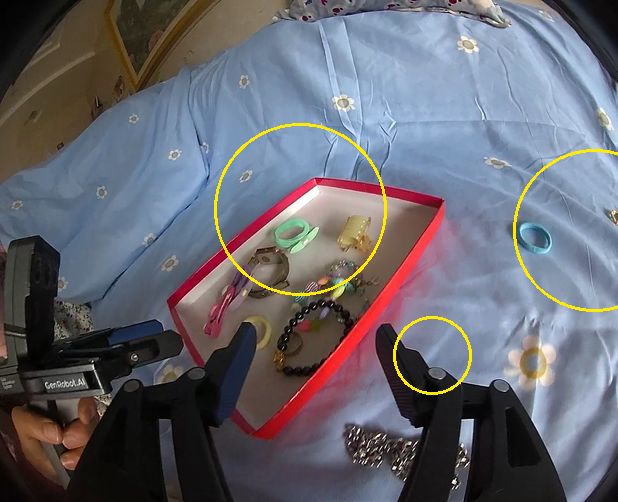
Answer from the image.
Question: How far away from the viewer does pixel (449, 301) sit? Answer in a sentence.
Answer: That's 0.171 m.

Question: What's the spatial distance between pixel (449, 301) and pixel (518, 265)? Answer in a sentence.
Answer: My estimate is 0.082 m.

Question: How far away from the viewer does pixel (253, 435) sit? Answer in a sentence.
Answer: Its depth is about 0.122 m.

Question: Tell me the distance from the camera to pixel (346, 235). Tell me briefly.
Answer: About 0.239 m from the camera.

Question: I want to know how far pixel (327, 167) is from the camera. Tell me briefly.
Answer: 0.455 m.

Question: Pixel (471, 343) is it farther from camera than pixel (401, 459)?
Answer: yes

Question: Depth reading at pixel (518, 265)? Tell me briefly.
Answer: Maybe 0.158 m.

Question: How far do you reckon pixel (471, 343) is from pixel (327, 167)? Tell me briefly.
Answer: Around 0.417 m, point to point.

